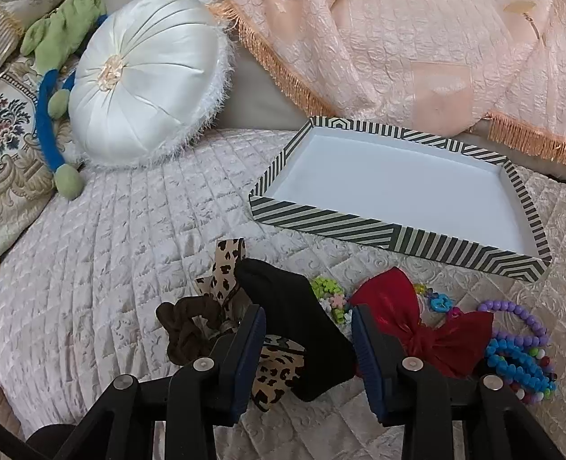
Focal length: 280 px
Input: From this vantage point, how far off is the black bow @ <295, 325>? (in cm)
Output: That's 16.5 cm.
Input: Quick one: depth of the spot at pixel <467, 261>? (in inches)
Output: Depth: 8.8 in.
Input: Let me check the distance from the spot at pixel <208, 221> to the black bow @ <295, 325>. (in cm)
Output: My estimate is 19.4 cm.
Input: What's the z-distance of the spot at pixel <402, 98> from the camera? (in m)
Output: Estimated at 0.375 m.
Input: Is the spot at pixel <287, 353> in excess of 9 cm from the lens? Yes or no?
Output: yes
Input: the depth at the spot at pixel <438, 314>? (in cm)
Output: Around 20.2 cm.
